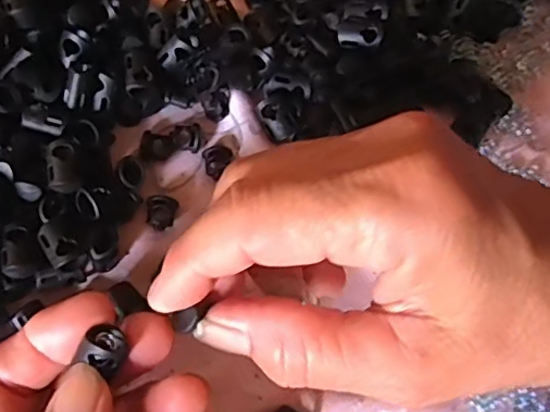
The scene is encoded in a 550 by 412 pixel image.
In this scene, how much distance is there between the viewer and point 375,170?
0.521 ft

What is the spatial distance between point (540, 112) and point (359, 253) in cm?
18.6

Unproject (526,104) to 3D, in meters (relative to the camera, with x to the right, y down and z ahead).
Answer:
(0.113, -0.047, 0.304)

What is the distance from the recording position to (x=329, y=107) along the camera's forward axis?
28.1 centimetres

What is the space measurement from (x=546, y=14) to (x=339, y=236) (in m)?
0.224

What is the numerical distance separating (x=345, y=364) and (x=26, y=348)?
0.095 meters

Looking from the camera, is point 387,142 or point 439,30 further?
point 439,30

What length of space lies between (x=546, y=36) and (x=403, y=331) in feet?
0.666

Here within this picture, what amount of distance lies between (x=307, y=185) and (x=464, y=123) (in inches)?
6.09

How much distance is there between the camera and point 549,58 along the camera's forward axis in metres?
0.310

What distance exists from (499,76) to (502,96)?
0.41 inches

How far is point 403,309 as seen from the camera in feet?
0.584

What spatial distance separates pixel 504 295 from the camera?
0.167 metres

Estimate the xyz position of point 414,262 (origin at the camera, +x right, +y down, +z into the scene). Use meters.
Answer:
(0.033, 0.013, 0.158)

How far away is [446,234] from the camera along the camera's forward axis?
15.6 cm

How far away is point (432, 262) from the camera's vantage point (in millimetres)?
158

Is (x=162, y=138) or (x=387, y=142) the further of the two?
(x=162, y=138)

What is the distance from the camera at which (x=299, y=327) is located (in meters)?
0.177

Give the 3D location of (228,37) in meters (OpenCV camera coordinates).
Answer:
(-0.022, -0.076, 0.276)

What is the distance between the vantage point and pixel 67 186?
0.776ft
